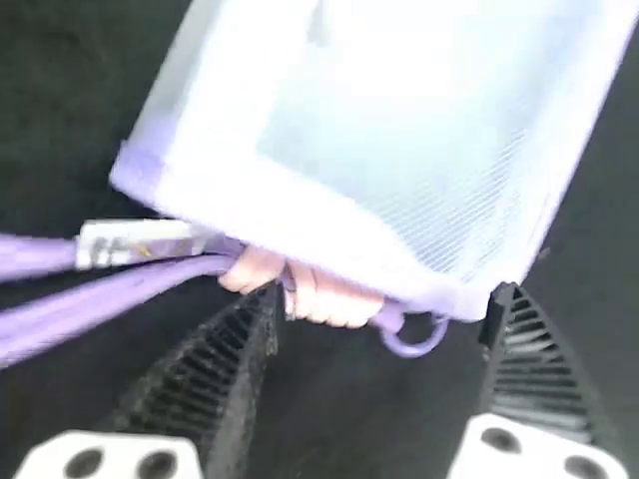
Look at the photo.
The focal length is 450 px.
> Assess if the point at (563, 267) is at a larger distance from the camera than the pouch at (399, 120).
yes
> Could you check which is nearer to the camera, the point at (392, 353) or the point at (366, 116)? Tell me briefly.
The point at (366, 116) is in front.
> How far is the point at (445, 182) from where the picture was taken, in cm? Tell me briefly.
Approximately 18 cm.
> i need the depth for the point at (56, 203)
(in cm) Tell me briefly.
About 14 cm from the camera.
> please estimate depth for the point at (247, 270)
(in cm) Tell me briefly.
It's roughly 16 cm from the lens.
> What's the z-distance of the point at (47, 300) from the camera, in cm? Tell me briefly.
Close to 14 cm.
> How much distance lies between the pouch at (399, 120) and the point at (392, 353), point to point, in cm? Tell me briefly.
My estimate is 10 cm.
